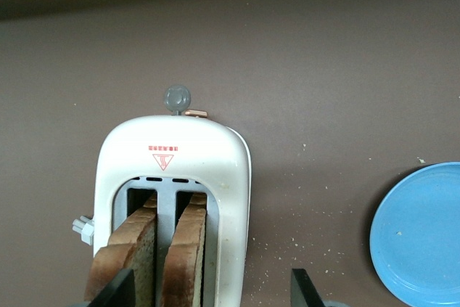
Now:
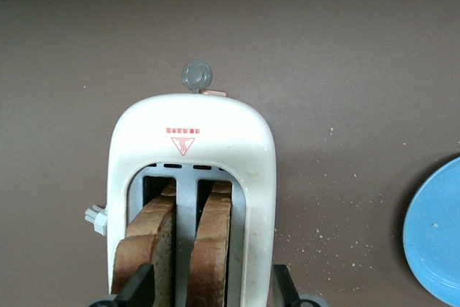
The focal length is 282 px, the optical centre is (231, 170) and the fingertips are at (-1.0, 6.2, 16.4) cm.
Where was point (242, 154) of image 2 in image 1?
[215, 169]
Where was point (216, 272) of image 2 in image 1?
[187, 273]
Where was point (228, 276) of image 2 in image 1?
[204, 279]
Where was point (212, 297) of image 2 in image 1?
[183, 295]
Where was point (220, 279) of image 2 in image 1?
[190, 279]
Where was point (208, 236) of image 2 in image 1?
[182, 243]
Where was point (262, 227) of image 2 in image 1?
[233, 234]
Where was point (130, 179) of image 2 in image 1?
[115, 191]
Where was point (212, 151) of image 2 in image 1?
[189, 166]
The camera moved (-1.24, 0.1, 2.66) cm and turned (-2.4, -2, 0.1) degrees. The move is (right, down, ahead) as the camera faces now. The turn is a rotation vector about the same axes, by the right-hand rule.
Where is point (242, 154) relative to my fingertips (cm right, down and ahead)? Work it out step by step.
In image 1: (215, 169)
Lens distortion: small
Without the rotation = (215, 169) rotated by (2.4, 2, -0.1) degrees = (225, 157)
Parallax in x = 225 − 242 = -17 px
Pixels from centre = 225 − 231 = -6 px
Depth = (focal length × move right − pixels from centre × move ahead) / parallax = (282 × (-1.24) − (-6) × 2.66) / (-17) = (-349.68 − (-15.96)) / (-17) = -333.72 / (-17) = 19.6 cm
Right of the camera = (x − centre x) × depth / focal length = (242 − 231) × 19.6 / 282 = 0.8 cm
Down from the camera = (y − centre y) × depth / focal length = (154 − 170) × 19.6 / 282 = -1.1 cm
Offset = (right, down, depth) − fingertips = (0.8, -1.1, 19.6) − (-1.0, 6.2, 16.4) = (1.8, -7.3, 3.2) cm
Would closing now pinch that exact spot? no
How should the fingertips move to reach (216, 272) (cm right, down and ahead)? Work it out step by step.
In image 1: (187, 273)
Lens distortion: small, but there's too little parallax to triangulate reliably
Estimated depth ≈ 15.4 cm
Right of the camera = (x − centre x) × depth / focal length = (216 − 231) × 15.4 / 282 = -0.8 cm
Down from the camera = (y − centre y) × depth / focal length = (272 − 170) × 15.4 / 282 = 5.6 cm
Offset = (right, down, depth) − fingertips = (-0.8, 5.6, 15.4) − (-1.0, 6.2, 16.4) = (0.2, -0.6, -1.0) cm
Would closing now pinch that exact spot? yes
